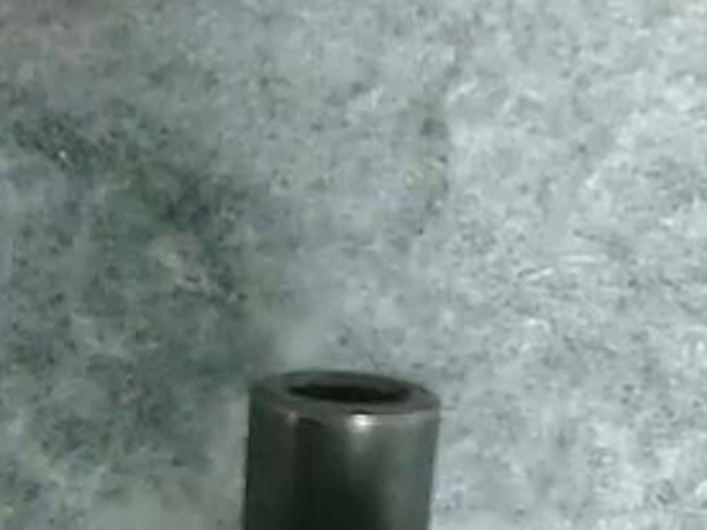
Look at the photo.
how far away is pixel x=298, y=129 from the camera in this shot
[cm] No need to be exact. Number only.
19
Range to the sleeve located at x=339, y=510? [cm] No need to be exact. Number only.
11
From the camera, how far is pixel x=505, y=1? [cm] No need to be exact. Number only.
20
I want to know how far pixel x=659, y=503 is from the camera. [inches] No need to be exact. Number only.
7
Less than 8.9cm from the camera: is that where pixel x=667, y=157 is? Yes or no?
No.
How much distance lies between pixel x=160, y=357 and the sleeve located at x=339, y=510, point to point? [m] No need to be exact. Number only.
0.08
